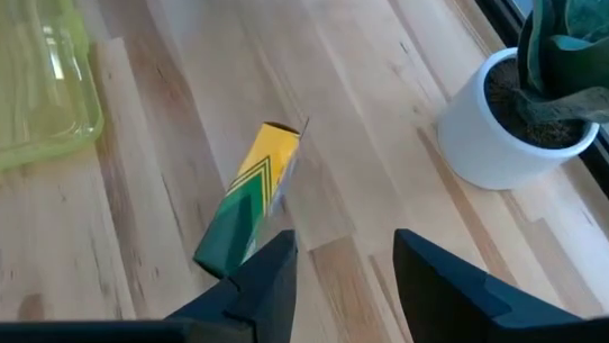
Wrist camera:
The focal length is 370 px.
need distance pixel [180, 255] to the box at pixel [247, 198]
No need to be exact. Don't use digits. four inches
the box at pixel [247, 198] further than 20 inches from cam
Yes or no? no
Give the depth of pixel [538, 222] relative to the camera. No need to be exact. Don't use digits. twelve inches
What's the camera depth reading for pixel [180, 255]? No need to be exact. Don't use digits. eleven inches
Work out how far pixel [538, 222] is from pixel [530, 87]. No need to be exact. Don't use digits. five inches
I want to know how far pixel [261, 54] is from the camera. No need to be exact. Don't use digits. fourteen inches
